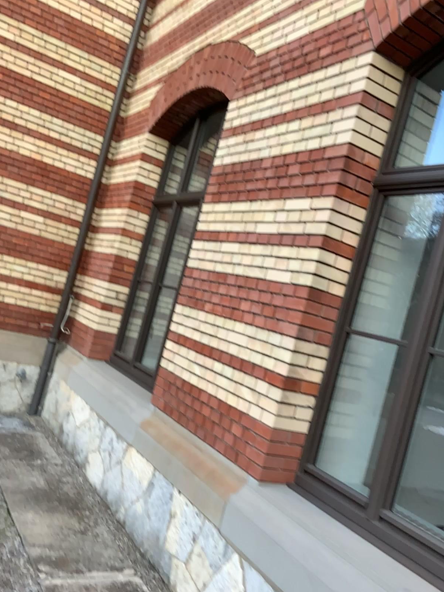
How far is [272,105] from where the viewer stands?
388cm

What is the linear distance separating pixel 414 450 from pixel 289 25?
135 inches

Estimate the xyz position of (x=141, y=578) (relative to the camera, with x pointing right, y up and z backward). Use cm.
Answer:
(-47, -166, -347)

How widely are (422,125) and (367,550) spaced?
2322 millimetres

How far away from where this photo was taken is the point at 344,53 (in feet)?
10.9

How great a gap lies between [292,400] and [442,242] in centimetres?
110

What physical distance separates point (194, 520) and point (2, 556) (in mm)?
1093

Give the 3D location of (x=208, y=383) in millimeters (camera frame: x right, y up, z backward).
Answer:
(-84, -556, -3738)

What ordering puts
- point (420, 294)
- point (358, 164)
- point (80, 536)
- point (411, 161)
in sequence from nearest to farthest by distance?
point (420, 294), point (358, 164), point (411, 161), point (80, 536)

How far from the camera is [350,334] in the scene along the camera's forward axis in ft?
10.8

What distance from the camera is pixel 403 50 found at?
3.12 m

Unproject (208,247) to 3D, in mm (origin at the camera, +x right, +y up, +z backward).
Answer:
(-93, 337, -4151)

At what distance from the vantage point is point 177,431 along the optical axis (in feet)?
12.9

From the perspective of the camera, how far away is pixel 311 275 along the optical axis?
10.4 ft

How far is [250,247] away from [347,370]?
3.17ft

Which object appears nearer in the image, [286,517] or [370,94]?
[286,517]

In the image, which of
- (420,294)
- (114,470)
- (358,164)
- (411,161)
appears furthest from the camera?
(114,470)

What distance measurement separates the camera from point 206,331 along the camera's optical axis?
391 centimetres

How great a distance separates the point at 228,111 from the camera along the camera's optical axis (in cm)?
447

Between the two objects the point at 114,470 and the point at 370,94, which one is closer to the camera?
the point at 370,94

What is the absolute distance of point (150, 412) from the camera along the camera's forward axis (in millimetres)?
4463

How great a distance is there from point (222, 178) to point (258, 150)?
43 cm

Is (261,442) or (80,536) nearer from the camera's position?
(261,442)
